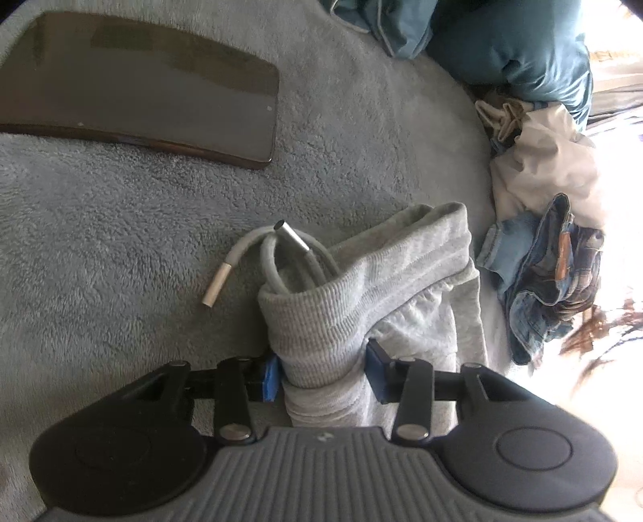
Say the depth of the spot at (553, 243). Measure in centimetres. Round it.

31 cm

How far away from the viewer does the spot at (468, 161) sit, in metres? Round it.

0.29 m

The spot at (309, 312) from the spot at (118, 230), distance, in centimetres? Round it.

8 cm

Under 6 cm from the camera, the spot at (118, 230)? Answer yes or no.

no

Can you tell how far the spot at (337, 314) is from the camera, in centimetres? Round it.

11 cm

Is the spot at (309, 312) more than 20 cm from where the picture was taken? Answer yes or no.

no

